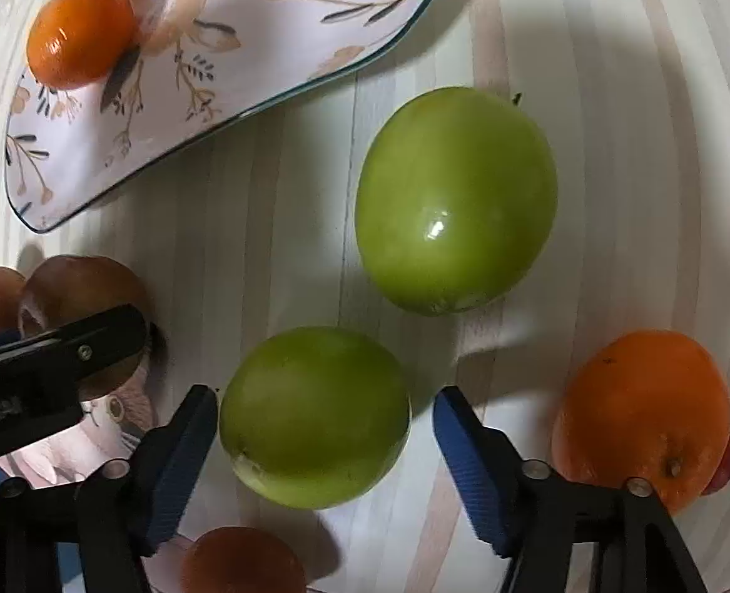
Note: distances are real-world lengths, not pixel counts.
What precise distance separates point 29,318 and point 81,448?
0.430ft

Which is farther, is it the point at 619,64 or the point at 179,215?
the point at 179,215

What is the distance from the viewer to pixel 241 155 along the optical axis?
14.4cm

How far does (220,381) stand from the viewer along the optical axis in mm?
155

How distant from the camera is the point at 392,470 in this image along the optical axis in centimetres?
14.0

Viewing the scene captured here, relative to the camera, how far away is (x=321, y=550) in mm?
151

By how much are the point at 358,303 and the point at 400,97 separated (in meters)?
0.08

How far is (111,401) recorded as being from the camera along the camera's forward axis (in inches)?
6.92

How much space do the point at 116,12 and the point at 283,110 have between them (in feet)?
0.36

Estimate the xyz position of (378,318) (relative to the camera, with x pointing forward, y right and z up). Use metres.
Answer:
(0.137, 0.005, -0.008)

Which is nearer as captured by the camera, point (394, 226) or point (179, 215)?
point (394, 226)

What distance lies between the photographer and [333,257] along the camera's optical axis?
13.9cm

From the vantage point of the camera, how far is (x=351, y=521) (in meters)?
0.15

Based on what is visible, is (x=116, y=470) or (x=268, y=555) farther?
(x=268, y=555)

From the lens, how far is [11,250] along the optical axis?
0.20 meters

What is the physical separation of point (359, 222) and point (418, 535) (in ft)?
0.42

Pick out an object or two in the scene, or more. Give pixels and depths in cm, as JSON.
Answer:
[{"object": "green apple", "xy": [314, 418], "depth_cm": 8.3}]

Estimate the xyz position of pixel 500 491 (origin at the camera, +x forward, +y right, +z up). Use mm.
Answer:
(69, 29, -40)
